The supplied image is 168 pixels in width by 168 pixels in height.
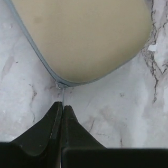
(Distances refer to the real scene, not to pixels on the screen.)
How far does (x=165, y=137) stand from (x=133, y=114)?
0.108 feet

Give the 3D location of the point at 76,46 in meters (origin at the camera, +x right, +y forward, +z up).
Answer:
(-0.004, 0.112, 0.020)

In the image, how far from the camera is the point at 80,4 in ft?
0.370

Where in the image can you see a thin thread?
[63,90]

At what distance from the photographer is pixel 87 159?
31mm

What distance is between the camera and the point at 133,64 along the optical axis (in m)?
0.171

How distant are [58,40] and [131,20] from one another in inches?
1.72

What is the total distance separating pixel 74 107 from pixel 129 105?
45 millimetres

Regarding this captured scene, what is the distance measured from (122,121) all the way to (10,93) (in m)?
0.093

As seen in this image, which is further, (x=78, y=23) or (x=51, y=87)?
(x=51, y=87)

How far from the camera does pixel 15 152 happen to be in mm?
38

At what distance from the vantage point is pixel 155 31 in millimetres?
173

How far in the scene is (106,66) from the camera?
118mm

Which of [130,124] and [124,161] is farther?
[130,124]

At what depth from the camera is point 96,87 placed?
0.168 m

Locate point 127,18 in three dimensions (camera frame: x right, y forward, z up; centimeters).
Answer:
(2.4, 11.8, 3.7)

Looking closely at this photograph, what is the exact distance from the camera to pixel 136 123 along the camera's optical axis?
172mm

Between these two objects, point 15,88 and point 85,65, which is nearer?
point 85,65
